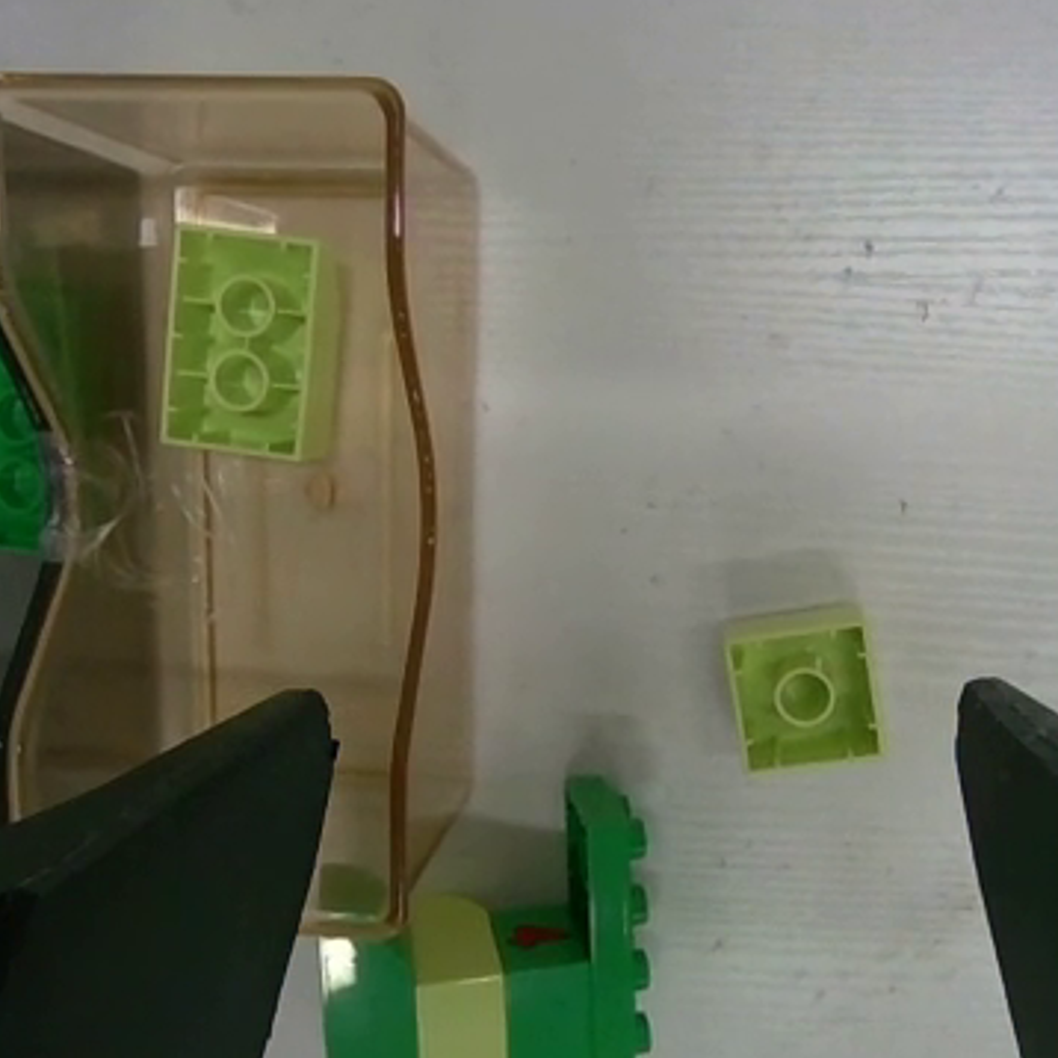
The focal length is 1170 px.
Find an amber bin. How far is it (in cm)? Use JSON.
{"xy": [226, 580], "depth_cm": 28.4}
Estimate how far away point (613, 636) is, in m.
0.279
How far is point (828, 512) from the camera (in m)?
0.270
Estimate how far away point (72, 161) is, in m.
0.235
